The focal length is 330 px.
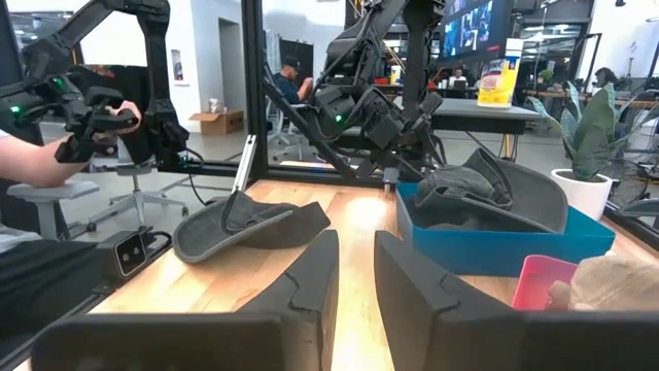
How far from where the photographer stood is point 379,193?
735mm

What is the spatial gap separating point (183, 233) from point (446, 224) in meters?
0.38

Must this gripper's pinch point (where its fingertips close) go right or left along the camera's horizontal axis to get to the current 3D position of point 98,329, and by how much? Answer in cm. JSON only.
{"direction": "left", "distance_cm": 3.4}

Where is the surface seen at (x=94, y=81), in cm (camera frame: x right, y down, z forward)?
(-128.1, -58.1, 183.2)

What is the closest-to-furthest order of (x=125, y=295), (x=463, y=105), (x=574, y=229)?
1. (x=125, y=295)
2. (x=574, y=229)
3. (x=463, y=105)

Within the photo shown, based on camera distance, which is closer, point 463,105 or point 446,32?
point 463,105

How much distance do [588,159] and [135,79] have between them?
7.015 ft

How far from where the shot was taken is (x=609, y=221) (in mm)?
613

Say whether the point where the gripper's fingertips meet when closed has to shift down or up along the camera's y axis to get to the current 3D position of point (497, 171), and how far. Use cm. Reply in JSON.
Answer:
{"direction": "up", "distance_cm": 4.3}

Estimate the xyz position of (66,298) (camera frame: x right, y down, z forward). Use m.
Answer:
(-0.321, 0.138, 0.410)

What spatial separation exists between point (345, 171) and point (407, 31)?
1.048 ft

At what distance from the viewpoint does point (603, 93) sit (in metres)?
0.52

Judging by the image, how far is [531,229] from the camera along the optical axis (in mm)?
421

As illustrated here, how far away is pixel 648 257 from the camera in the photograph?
1.627 feet

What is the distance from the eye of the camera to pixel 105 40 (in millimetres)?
3875

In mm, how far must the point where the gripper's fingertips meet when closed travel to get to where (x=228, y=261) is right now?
399

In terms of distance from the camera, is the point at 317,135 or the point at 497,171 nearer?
the point at 497,171

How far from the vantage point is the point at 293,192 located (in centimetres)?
73.4

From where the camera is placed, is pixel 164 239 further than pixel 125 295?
Yes

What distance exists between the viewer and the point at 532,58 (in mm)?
4389

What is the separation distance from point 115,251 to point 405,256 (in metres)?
0.41

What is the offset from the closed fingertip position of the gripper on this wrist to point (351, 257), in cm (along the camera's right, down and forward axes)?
(2.7, 8.4, 37.9)

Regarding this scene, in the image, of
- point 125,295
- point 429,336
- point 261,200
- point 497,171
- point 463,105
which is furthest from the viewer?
point 463,105

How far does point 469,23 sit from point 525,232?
0.91 metres

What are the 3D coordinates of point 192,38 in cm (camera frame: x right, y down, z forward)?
(-185.2, -205.1, 460.0)

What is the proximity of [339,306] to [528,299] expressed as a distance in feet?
0.65

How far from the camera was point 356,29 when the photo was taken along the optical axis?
52.2cm
